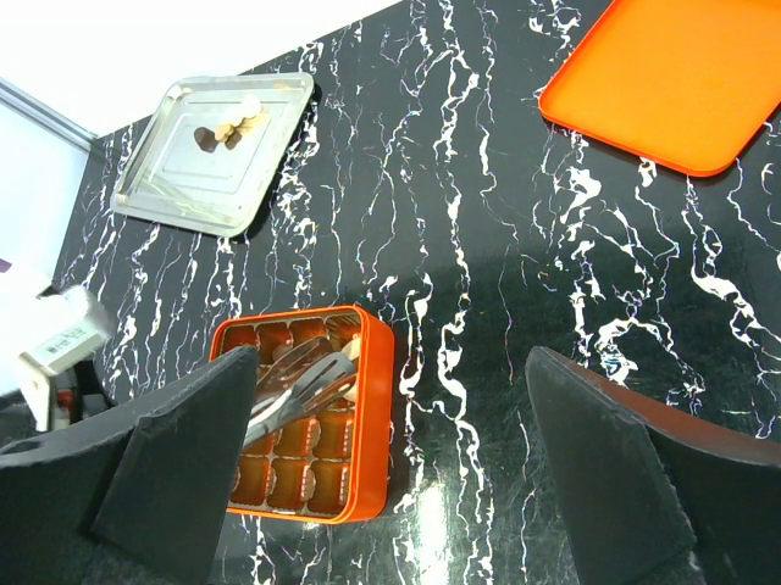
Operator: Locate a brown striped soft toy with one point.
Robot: I can't find the brown striped soft toy in this picture.
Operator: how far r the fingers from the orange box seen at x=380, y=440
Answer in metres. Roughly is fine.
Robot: 0.29 m
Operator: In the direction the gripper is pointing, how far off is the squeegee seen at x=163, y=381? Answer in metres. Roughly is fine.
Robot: This photo doesn't show any squeegee.
